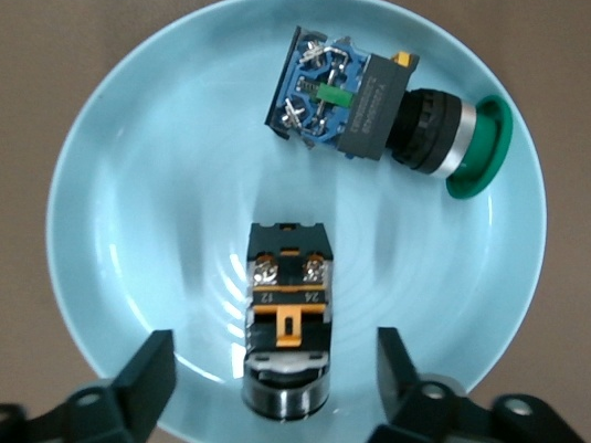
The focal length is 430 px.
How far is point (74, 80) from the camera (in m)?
0.159
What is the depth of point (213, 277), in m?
0.178
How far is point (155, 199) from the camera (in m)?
0.167
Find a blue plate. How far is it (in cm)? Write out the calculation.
Location: (171, 164)
Endpoints: (48, 215), (545, 215)
Apparent span = 545 - 48 = 497 px
Actual span ≈ 18.1 cm
Depth = focal length · actual span / apparent span = 430 · 18.1 / 497 = 15.7 cm
